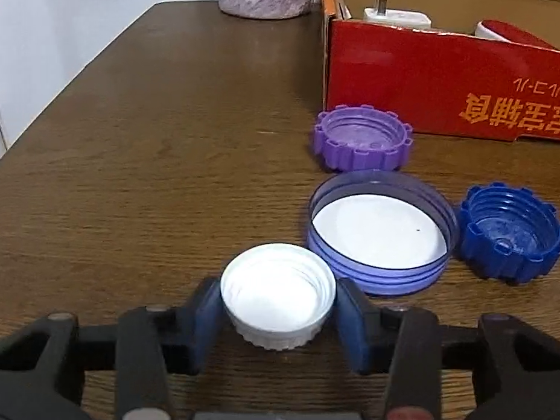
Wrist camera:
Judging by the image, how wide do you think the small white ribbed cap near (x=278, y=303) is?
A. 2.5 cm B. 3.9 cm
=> B
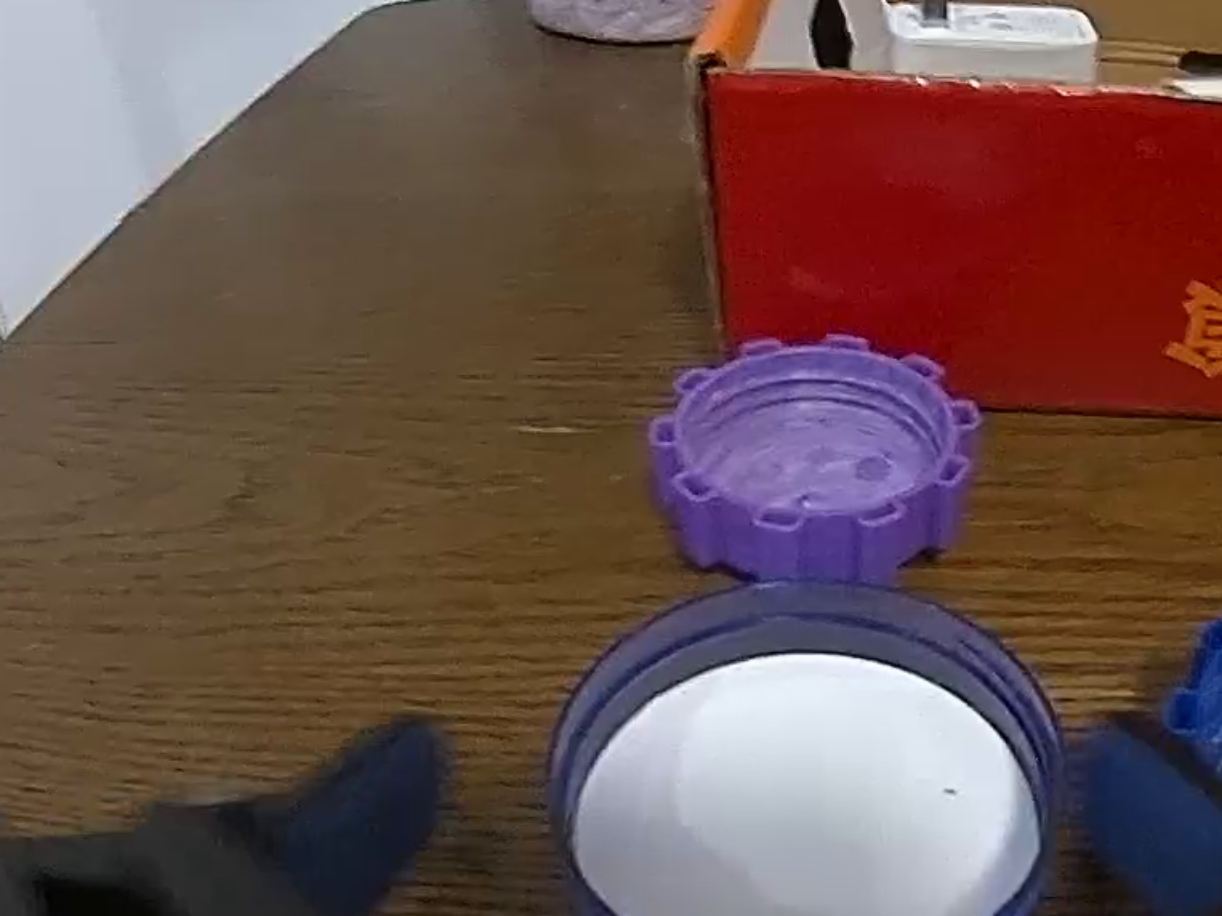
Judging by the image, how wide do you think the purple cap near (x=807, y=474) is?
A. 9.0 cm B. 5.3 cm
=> B
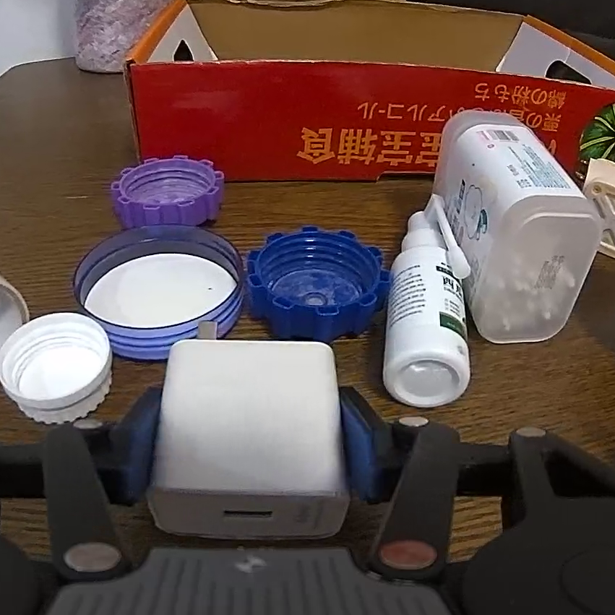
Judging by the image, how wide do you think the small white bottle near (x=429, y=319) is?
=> 2.7 cm
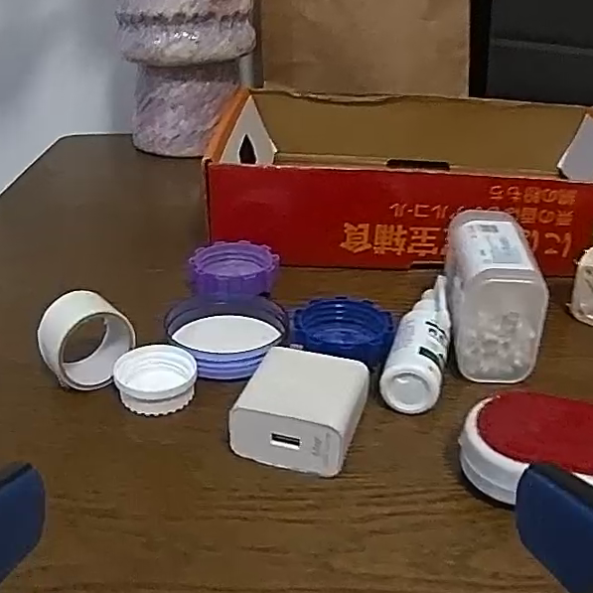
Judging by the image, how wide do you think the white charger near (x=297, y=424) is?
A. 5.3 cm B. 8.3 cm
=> A
